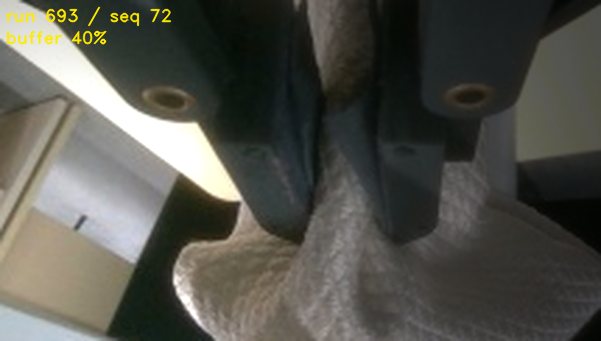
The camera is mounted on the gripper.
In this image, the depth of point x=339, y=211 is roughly 8.9 cm.
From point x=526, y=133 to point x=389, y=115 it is 43.5 cm.
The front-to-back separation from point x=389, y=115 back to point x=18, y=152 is 181.1 cm.
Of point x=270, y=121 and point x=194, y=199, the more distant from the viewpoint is point x=194, y=199.
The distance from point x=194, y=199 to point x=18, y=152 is 57.6 cm.
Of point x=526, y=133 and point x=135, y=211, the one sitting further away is point x=135, y=211.
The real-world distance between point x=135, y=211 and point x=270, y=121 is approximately 251.7 cm.
